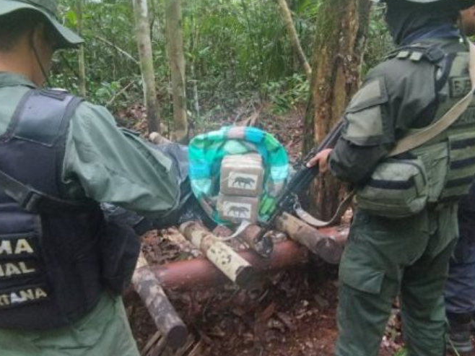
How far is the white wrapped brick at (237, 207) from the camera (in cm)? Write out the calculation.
Edge pixels: (216, 209), (258, 210)
Physical size: about 29.9 cm
Apparent size = sqrt((258 - 216)^2 + (210 - 209)^2) = 42 px
Focal length: about 420 px
Depth = focal length * physical size / apparent size = 420 * 29.9 / 42 = 299.0 cm
